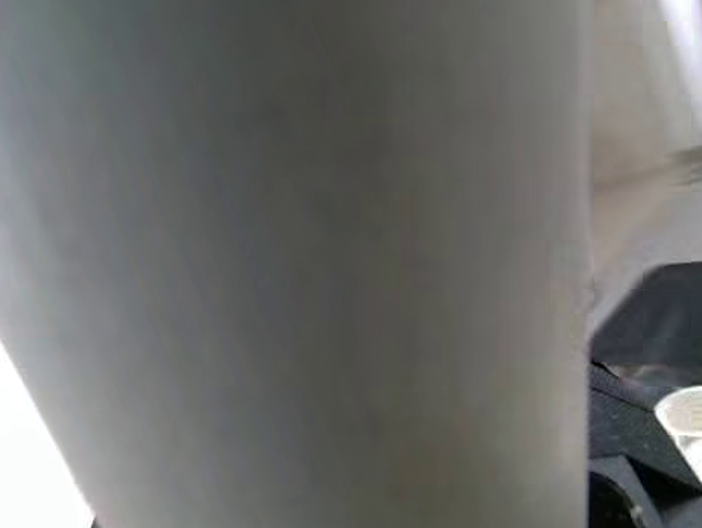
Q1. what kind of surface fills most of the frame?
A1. a plain, blurry grey surface

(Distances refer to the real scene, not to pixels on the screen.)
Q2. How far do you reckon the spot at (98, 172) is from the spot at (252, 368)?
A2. 1.9 cm

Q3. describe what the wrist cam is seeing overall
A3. A blurry, plain grey surface very close to the camera blocks most of the view. Down the right side there's a strip of background with dark objects and part of a white, round-rimmed item at the edge. The lower left corner is blown out to white.

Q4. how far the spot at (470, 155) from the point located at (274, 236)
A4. 1.6 cm

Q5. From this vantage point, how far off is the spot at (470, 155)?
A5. 4.7 cm

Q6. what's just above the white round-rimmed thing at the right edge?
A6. a dark grey object

